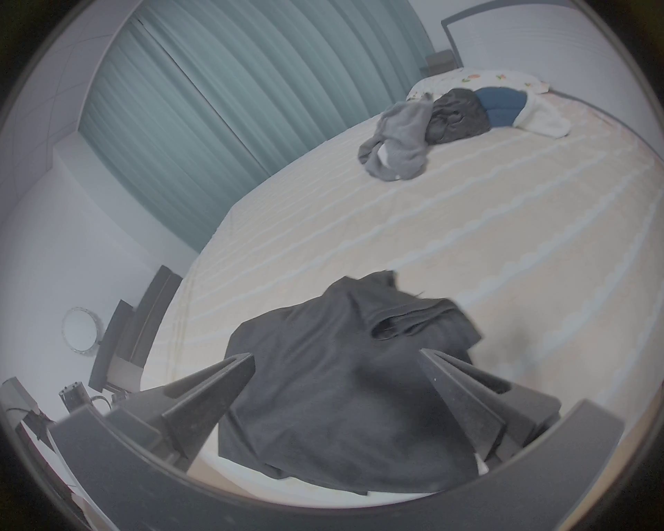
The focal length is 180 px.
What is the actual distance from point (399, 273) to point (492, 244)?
0.113m

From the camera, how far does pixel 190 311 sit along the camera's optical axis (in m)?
0.500

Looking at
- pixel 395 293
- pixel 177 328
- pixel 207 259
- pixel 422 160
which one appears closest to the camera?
pixel 395 293

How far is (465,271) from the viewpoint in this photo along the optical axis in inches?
6.33

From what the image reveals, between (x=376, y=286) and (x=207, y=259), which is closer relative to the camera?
(x=376, y=286)

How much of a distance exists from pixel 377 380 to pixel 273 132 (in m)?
1.669

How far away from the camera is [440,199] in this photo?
23.5cm

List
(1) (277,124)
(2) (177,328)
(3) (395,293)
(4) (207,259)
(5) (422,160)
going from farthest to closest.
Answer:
(1) (277,124)
(4) (207,259)
(2) (177,328)
(5) (422,160)
(3) (395,293)

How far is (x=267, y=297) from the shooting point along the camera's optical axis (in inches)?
12.35

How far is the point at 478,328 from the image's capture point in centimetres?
12.6

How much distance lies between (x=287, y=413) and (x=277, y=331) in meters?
0.104

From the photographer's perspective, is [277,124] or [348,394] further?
[277,124]

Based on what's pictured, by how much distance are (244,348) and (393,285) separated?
0.227 metres

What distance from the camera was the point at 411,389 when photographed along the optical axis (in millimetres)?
120

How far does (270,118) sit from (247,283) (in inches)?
56.37

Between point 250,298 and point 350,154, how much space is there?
1.869ft

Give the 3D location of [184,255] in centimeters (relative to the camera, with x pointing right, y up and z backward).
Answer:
(-194.8, 13.9, -196.3)

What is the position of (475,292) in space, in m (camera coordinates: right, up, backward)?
(0.139, -0.026, -0.144)

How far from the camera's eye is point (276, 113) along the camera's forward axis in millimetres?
1098

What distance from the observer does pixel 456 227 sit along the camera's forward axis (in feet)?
0.642

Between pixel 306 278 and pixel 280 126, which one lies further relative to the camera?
pixel 280 126

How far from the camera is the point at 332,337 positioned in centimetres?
17.7

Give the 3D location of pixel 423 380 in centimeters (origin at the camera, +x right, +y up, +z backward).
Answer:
(7.4, -9.3, -12.0)
